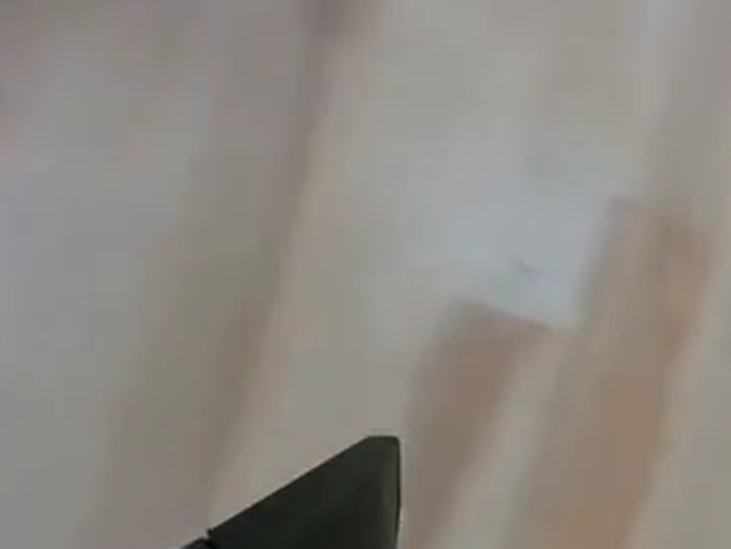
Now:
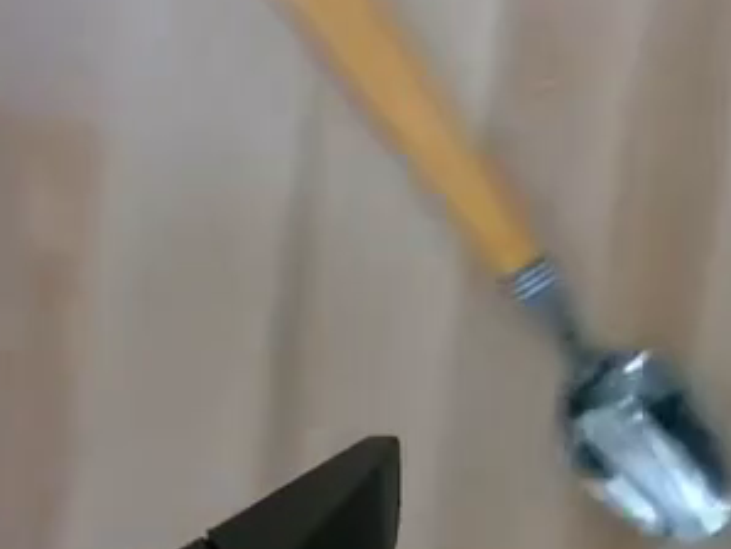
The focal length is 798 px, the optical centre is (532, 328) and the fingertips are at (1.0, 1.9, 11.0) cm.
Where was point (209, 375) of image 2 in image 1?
out of view
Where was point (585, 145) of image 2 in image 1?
out of view
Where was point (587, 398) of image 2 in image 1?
out of view
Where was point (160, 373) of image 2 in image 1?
[722, 403]
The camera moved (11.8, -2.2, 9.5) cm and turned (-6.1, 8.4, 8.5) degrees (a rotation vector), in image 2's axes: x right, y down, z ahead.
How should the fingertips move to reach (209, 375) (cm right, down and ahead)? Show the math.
Same point in image 1: out of view, so can't triangulate
Depth by eye ≈ 19.8 cm
Right of the camera = (x - centre x) × depth / focal length = (209 - 532) × 19.8 / 798 = -8.0 cm
Down from the camera = (y - centre y) × depth / focal length = (375 - 328) × 19.8 / 798 = 1.2 cm
From the fingertips = (right, down, depth) - fingertips = (-8.0, 1.2, 19.8) - (1.0, 1.9, 11.0) = (-9.0, -0.7, 8.8) cm
Would the fingertips close on that exact spot? no
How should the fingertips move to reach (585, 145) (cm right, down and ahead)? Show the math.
Same point in image 1: out of view, so can't triangulate
Depth by eye ≈ 22.8 cm
Right of the camera = (x - centre x) × depth / focal length = (585 - 532) × 22.8 / 798 = 1.5 cm
Down from the camera = (y - centre y) × depth / focal length = (145 - 328) × 22.8 / 798 = -5.2 cm
From the fingertips = (right, down, depth) - fingertips = (1.5, -5.2, 22.8) - (1.0, 1.9, 11.0) = (0.5, -7.1, 11.8) cm
Would the fingertips close on that exact spot? no
